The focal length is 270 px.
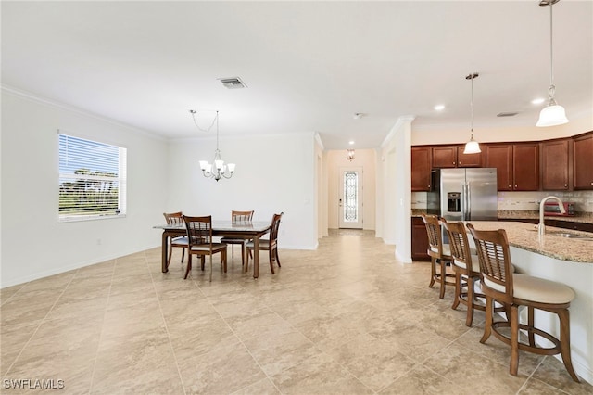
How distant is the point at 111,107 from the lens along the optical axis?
4371 mm

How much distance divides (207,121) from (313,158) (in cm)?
238

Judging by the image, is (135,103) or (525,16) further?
(135,103)

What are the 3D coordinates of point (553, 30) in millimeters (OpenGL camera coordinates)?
(2229, 1450, -2309)

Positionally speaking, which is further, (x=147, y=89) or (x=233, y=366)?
(x=147, y=89)

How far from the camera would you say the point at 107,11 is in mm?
2090

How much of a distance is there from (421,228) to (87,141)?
634 centimetres

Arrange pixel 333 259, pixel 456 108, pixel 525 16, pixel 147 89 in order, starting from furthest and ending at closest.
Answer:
1. pixel 333 259
2. pixel 456 108
3. pixel 147 89
4. pixel 525 16

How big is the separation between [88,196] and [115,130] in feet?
4.59

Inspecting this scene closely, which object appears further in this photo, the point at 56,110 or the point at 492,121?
the point at 492,121

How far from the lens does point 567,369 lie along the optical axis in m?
1.80

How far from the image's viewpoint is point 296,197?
6.15 m

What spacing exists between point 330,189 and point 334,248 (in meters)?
4.18

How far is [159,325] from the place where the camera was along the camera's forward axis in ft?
8.31

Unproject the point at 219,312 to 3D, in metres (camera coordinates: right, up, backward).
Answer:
(-0.83, -1.22, -2.85)

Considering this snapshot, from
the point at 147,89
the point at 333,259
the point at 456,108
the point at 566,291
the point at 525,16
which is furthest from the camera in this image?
the point at 333,259

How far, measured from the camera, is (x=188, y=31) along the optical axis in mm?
2324

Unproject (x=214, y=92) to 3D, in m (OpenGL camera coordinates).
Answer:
(-1.14, 1.47, -3.71)

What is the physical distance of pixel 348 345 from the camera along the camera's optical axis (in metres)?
2.20

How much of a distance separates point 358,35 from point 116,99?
12.0ft

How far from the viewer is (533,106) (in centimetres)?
421

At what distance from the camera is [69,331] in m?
2.42

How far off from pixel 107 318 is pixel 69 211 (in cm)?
281
